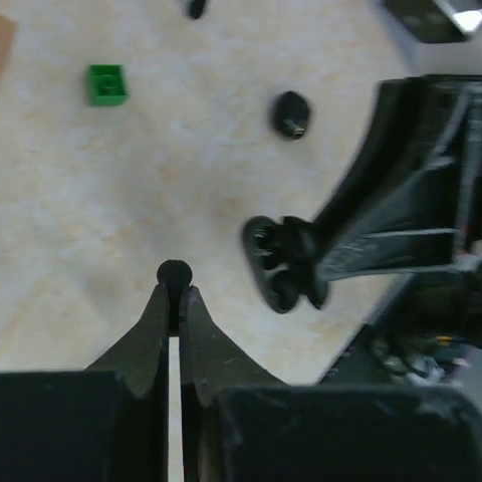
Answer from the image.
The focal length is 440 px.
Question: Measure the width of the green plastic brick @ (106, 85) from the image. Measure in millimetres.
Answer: 35 mm

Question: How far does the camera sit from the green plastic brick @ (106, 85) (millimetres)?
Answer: 398 mm

